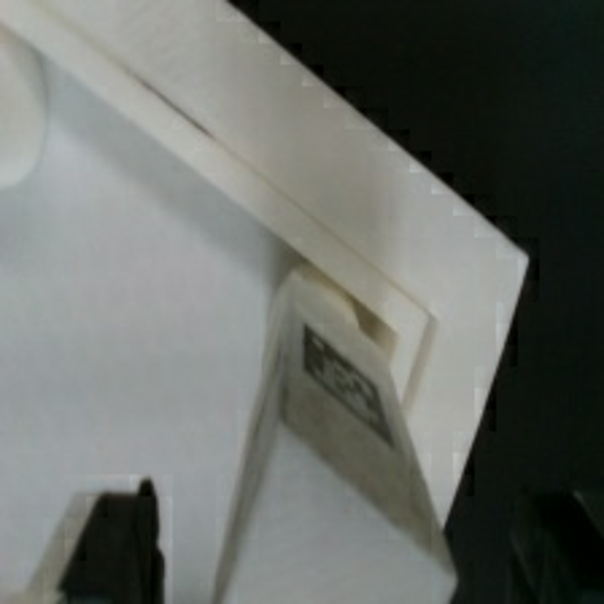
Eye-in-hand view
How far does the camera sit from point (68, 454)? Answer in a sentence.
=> The z-distance from the camera to point (68, 454) is 15.9cm.
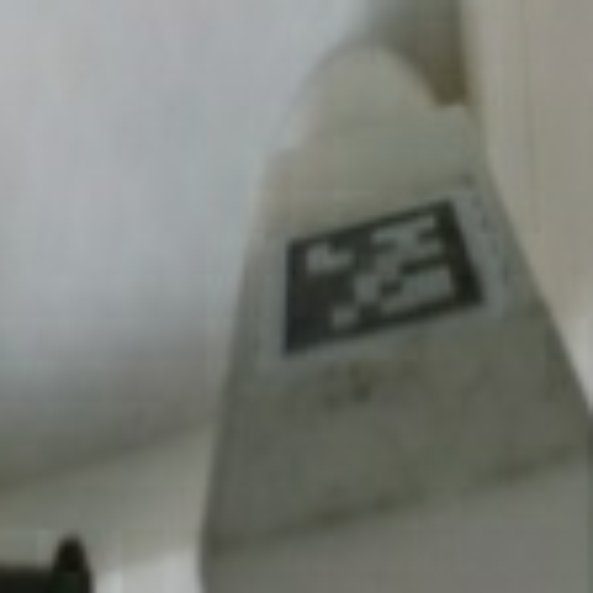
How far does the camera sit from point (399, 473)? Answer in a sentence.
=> The z-distance from the camera to point (399, 473) is 6.9cm.
